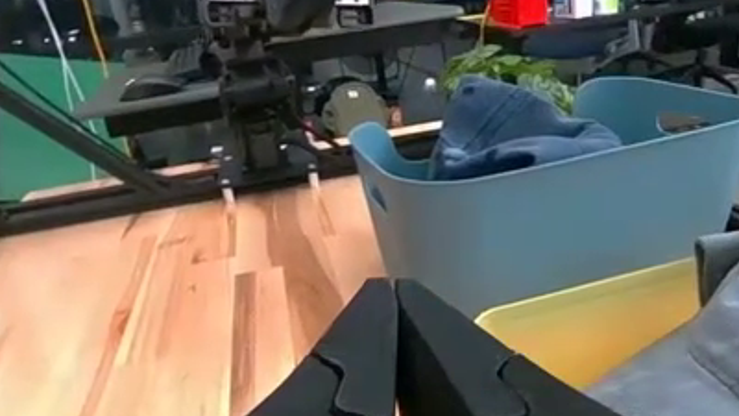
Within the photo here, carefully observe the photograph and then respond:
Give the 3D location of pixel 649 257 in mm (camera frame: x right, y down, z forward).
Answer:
(199, 35, 433)

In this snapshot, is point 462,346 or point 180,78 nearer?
point 462,346

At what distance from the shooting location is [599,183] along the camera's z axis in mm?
386

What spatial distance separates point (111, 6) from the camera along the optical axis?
354.9 cm

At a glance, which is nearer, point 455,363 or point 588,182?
point 455,363

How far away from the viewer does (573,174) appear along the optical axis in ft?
1.24

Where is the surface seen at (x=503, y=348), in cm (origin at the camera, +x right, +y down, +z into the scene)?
(1.7, 1.8, 7.7)

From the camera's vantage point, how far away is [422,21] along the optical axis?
1.20m

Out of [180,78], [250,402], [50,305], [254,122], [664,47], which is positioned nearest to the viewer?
[250,402]

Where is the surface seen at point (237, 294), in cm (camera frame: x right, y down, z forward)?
(-11.4, 7.5, 51.3)

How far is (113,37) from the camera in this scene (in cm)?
358.0

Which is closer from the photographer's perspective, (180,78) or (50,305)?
(50,305)

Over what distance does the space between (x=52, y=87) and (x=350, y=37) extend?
8.760 feet

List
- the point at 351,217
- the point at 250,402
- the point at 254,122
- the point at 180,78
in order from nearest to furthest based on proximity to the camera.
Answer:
1. the point at 250,402
2. the point at 351,217
3. the point at 254,122
4. the point at 180,78

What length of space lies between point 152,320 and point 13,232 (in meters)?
0.35

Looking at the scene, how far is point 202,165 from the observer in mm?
884

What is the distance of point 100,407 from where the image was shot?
0.39 meters

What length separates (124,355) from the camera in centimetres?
44.5

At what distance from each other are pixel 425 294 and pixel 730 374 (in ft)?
0.75

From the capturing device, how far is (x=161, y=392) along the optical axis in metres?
0.40

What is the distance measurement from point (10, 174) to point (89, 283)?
10.338 ft

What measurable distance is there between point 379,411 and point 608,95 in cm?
55.4

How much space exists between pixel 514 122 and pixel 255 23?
0.875 ft
